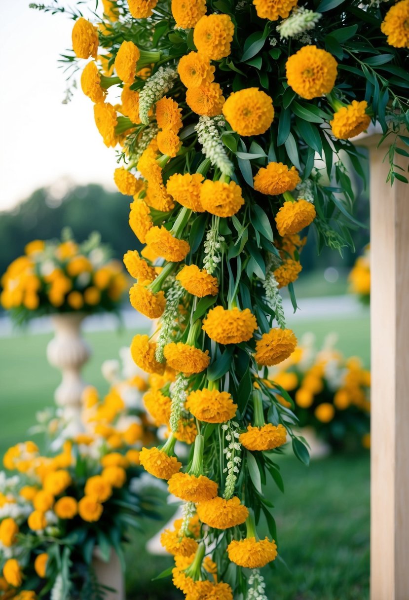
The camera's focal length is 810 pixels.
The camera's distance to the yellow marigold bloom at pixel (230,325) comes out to 109.5 centimetres.
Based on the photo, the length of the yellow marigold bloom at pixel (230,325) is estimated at 7.3 centimetres.
